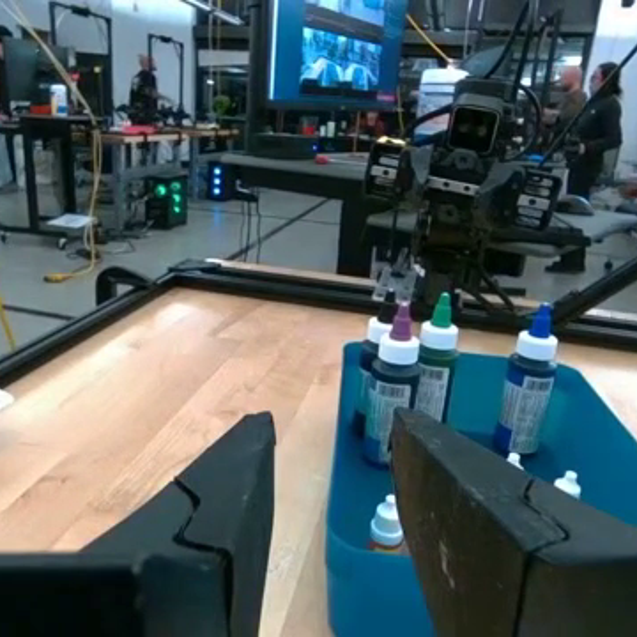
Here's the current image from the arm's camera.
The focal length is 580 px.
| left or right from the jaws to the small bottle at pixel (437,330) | right |
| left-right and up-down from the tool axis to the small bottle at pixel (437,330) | right 11 centimeters / down 10 centimeters |
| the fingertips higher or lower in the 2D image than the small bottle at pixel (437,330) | lower |
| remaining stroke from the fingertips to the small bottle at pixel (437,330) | 31 centimeters |
